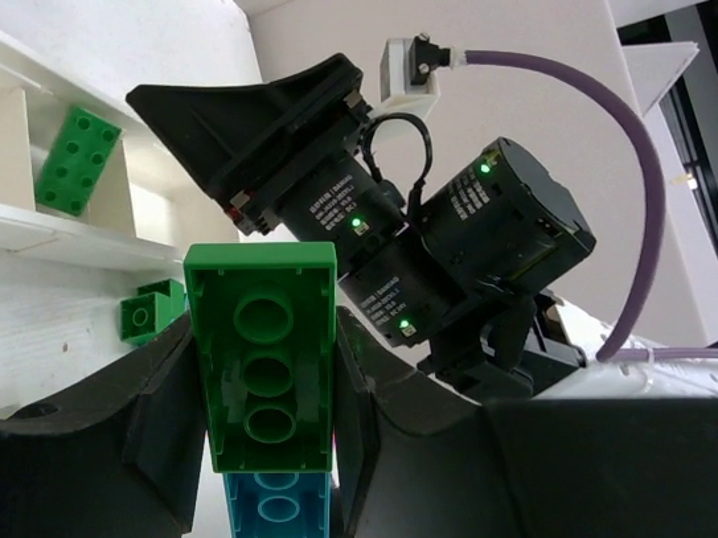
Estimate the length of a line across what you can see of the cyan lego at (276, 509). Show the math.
Actual span ≈ 3.0 cm
Opposite edges: (228, 509), (329, 509)
Apparent span = 329 - 228 = 101 px
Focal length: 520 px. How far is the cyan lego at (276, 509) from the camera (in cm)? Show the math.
Distance = focal length * actual span / apparent span = 520 * 3.0 / 101 = 15.4 cm
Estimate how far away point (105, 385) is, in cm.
8.7
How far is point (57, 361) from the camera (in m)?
0.312
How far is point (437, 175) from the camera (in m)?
0.845
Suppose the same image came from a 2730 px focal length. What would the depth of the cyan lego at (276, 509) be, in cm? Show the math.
Distance = focal length * actual span / apparent span = 2730 * 3.0 / 101 = 81.1 cm
